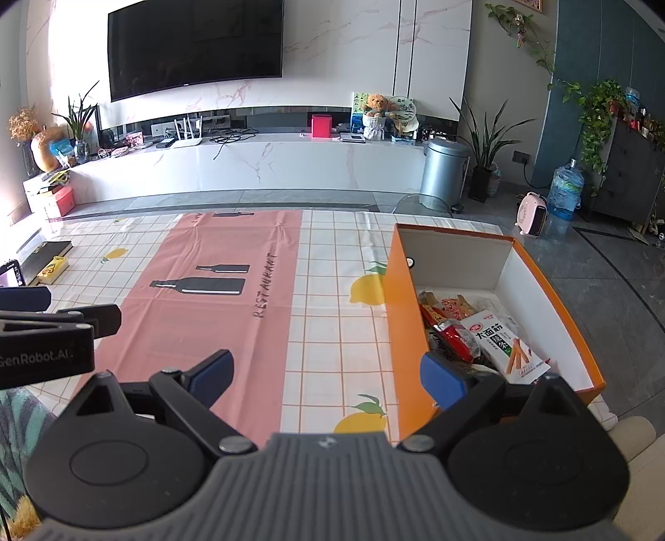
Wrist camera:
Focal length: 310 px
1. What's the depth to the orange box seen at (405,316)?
It's 33.7 centimetres away.
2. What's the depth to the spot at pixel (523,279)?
It's 41.5 centimetres away.
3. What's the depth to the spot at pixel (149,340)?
It's 38.9 centimetres away.
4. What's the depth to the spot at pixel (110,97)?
It's 144.4 centimetres away.
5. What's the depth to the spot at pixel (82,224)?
It's 66.3 centimetres away.
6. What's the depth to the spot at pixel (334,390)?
It's 35.2 centimetres away.
